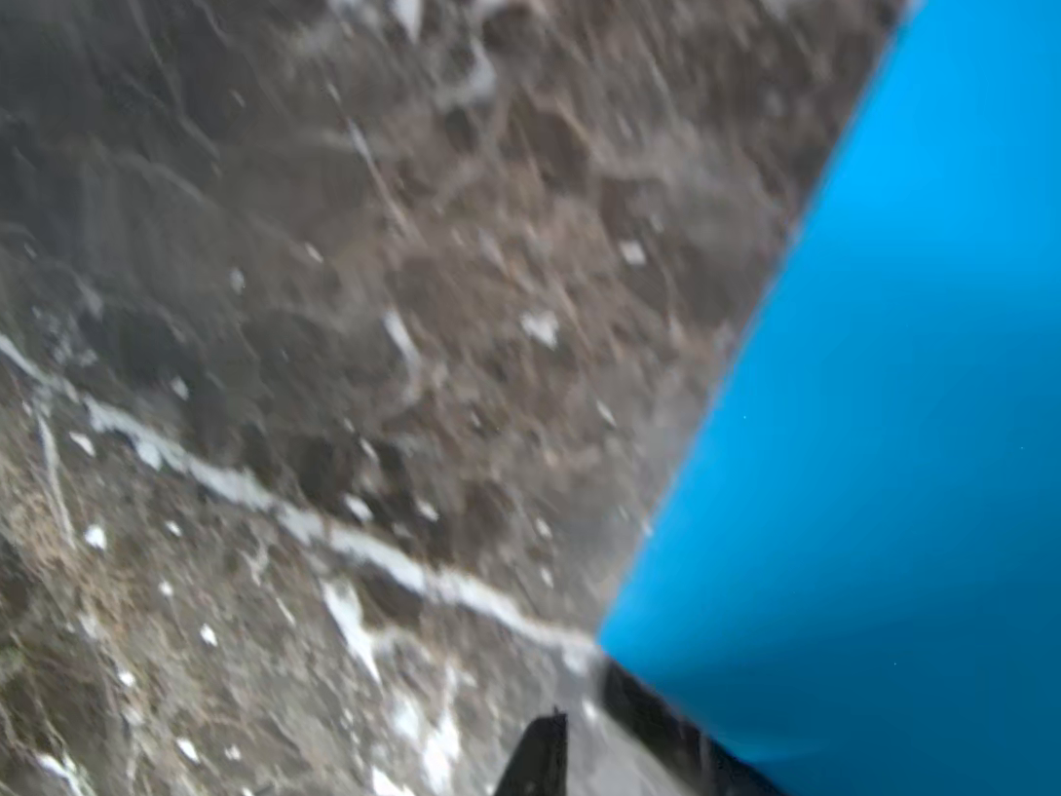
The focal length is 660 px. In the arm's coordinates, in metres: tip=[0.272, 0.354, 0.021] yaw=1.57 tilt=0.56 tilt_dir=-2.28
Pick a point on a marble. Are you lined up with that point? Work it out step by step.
Marble: at (272, 127)
Where the gripper would land: (645, 717)
Offset right in the picture ≈ -0.075 m
Offset up in the picture ≈ 0.088 m
Picture right, in the arm's axes = (cos(yaw), sin(yaw)) = (cos(1.57), sin(1.57)) = (0.001, 1.000)
Picture up, in the arm's axes = (-sin(yaw), cos(yaw)) = (-1.000, 0.001)
Move = offset right × picture right + offset up × picture up = -0.075 × (0.001, 1.000) + 0.088 × (-1.000, 0.001) = (-0.088, -0.075) m
New position = tip + move = (0.272, 0.354) + (-0.088, -0.075) = (0.184, 0.279) m
Distance to move = √((-0.088)² + (-0.075)²) = 0.116 m
Lined up (within 0.02 m)? 0.116 ≥ 0.02, so no
